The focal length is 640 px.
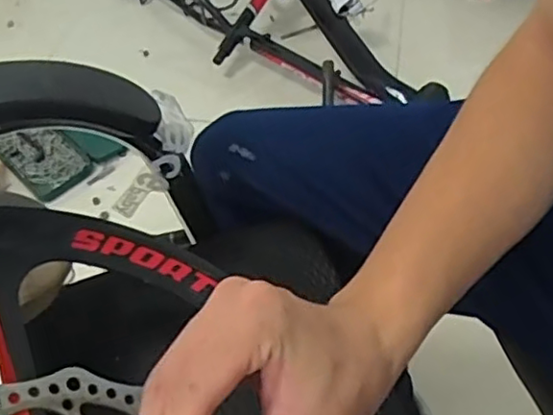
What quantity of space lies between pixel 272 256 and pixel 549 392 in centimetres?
21.9

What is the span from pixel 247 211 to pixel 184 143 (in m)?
0.112

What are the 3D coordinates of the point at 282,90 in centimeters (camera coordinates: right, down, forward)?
(1.5, -29.3, 157.8)

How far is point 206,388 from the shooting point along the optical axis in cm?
25.1

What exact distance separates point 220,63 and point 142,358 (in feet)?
3.160

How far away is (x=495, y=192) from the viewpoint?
348 mm

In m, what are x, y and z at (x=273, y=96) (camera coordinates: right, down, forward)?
(-0.009, -0.278, 1.571)

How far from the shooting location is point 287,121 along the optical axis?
0.588 meters

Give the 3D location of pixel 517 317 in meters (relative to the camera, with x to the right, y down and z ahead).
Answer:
(0.171, 0.076, 0.477)

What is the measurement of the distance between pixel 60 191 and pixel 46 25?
1.831ft

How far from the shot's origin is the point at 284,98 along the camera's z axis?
158.8 cm

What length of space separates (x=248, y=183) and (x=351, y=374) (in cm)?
29.7

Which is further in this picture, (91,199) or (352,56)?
(352,56)

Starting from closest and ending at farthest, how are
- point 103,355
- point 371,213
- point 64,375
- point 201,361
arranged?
point 201,361 → point 64,375 → point 103,355 → point 371,213

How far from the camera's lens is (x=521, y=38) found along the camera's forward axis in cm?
36.7

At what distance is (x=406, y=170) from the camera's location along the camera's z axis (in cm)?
55.3

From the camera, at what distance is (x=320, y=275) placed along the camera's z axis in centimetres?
52.7

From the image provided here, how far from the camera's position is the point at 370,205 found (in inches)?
21.67

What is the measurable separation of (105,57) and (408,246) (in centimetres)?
124.7

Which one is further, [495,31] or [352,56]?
[495,31]

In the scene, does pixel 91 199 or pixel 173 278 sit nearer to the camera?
pixel 173 278

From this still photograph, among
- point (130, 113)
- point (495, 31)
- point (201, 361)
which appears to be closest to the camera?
point (201, 361)

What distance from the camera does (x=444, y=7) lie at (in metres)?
1.641
